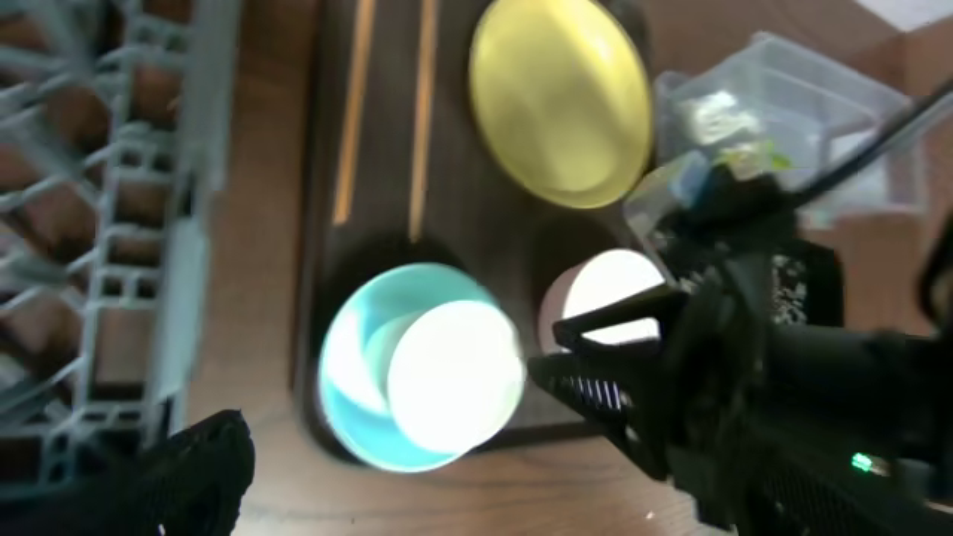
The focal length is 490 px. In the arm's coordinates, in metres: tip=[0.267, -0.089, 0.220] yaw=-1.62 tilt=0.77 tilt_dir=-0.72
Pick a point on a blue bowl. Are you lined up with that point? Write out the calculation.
Blue bowl: pixel (414, 288)
Going straight down, the gripper lands at: (280, 362)
Error right in the picture ≈ 0.065 m
Error up in the picture ≈ 0.045 m
Picture right, in the arm's axes = (cos(yaw), sin(yaw)) = (cos(-1.62), sin(-1.62)) = (-0.049, -0.999)
Picture up, in the arm's axes = (-sin(yaw), cos(yaw)) = (0.999, -0.049)
Move = error right × picture right + error up × picture up = 0.065 × (-0.049, -0.999) + 0.045 × (0.999, -0.049) = (0.042, -0.067) m
New position = tip + move = (0.267, -0.089) + (0.042, -0.067) = (0.309, -0.156) m
Length of the move = √(0.042² + (-0.067)²) = 0.079 m
Lined up (within 0.02 m)? 0.079 ≥ 0.02, so no
